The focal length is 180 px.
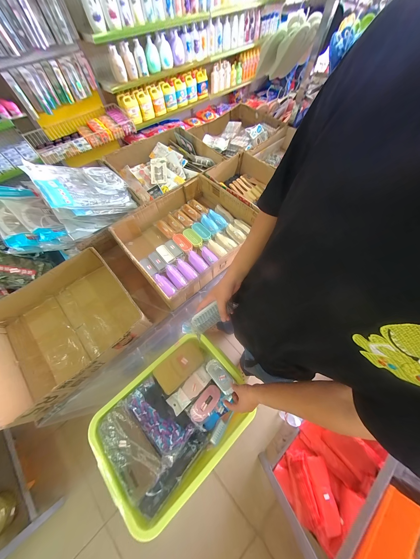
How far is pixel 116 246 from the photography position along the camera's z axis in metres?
0.928

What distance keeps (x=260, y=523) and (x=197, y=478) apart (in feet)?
3.716

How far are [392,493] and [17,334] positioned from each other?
4.452ft

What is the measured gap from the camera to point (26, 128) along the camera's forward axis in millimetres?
1469

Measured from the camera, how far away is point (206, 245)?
2.857 ft

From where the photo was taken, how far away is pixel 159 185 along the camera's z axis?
1023 mm

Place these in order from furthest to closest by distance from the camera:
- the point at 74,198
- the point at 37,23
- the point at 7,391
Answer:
the point at 37,23, the point at 74,198, the point at 7,391

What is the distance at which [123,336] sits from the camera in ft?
2.032

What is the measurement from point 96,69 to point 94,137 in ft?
2.687

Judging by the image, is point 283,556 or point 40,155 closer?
point 283,556

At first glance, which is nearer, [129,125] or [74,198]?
[74,198]

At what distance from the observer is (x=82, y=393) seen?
25.17 inches

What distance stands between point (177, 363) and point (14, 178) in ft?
7.183

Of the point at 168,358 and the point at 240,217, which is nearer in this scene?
the point at 168,358

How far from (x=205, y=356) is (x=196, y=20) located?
9.163 ft

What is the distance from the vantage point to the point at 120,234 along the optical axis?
85.1cm

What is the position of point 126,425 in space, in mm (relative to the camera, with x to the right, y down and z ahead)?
(-277, 484, 587)

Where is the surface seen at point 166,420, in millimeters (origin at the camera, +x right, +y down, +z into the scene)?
(-151, 484, 606)

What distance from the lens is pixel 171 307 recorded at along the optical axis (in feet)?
2.474

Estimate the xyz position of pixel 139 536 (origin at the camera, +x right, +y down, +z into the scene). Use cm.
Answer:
(-18.9, 68.7, 47.3)

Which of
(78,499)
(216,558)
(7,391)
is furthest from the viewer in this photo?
(78,499)

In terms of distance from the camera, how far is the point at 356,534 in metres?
0.493

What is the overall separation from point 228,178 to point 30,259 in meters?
1.074
